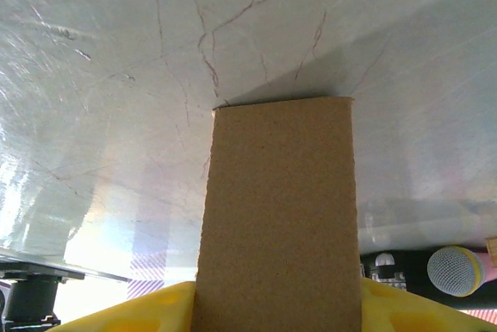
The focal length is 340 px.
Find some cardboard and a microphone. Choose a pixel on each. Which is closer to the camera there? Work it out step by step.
Cardboard: pixel (276, 306), depth ≈ 7.5 cm
Microphone: pixel (458, 270), depth ≈ 34.3 cm
Comparison: 7.5 < 34.3
Closer: cardboard
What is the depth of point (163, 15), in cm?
7.0
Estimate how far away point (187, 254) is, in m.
0.399
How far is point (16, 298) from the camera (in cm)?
49.3
